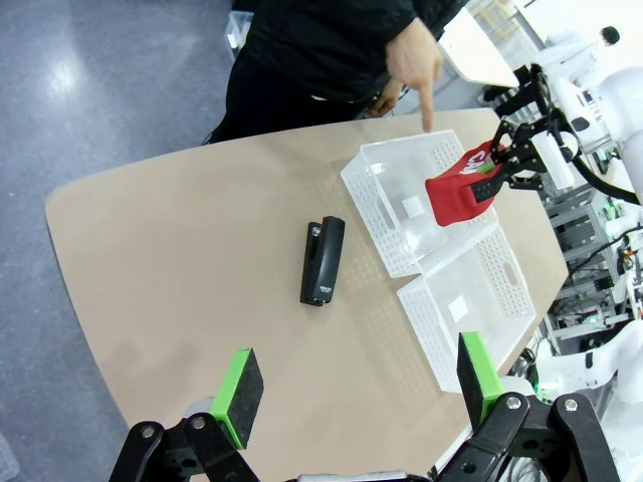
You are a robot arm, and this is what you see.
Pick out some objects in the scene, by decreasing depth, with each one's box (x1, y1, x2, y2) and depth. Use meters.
white plastic basket: [398, 226, 535, 392]; 0.700 m
white plastic basket: [342, 131, 497, 277]; 0.634 m
black stapler: [300, 216, 345, 306]; 0.469 m

